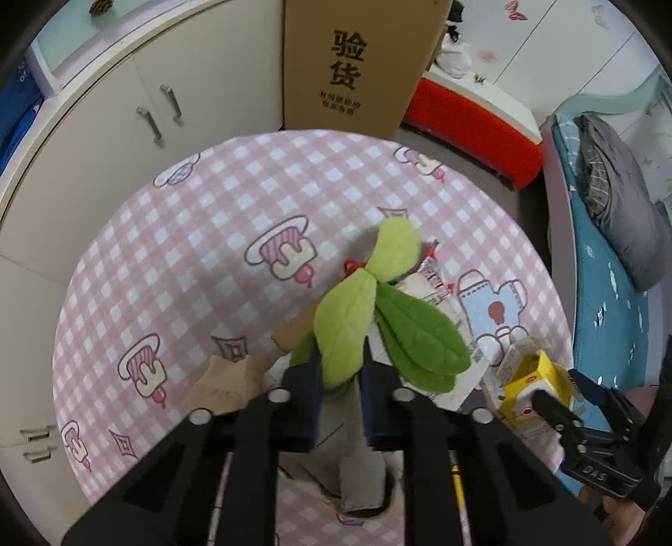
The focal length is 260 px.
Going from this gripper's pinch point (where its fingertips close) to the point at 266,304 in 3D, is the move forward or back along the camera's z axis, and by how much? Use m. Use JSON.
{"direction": "forward", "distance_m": 0.041}

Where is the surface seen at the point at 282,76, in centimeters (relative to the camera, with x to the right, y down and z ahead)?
(-20.8, -74.9, 71.0)

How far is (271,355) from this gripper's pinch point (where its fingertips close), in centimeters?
5.8

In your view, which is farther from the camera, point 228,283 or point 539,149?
point 539,149

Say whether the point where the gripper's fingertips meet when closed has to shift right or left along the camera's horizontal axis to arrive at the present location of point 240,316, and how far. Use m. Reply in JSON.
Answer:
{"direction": "left", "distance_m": 0.068}

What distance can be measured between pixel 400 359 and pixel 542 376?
0.122m

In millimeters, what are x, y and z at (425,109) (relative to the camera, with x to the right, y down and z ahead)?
(399, -793, 951)

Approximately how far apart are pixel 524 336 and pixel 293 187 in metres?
0.246

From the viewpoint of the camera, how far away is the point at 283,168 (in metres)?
0.200

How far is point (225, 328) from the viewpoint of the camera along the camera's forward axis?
0.539 feet

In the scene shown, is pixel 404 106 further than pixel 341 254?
Yes

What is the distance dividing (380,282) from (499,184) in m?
1.462

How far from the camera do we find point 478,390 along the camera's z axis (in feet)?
0.424

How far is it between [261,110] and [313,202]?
2.643 feet

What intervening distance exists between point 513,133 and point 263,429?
53.17 inches

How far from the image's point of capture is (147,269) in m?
0.164

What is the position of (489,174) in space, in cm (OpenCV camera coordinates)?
(84.3, -59.9, 117.6)

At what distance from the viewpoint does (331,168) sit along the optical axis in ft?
0.673

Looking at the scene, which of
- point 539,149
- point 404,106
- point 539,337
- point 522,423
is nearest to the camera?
point 522,423

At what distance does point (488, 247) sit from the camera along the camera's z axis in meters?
0.208

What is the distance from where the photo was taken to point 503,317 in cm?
19.4

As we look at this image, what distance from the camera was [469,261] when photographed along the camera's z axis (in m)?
0.202

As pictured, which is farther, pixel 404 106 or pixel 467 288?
pixel 404 106

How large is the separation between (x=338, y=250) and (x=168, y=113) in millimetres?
525

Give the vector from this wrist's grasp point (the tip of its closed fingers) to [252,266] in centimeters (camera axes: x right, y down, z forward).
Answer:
(-6.2, -4.6, 4.7)

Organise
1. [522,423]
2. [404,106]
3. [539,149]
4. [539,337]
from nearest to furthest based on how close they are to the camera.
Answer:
[522,423] → [539,337] → [404,106] → [539,149]

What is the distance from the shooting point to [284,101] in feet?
2.654
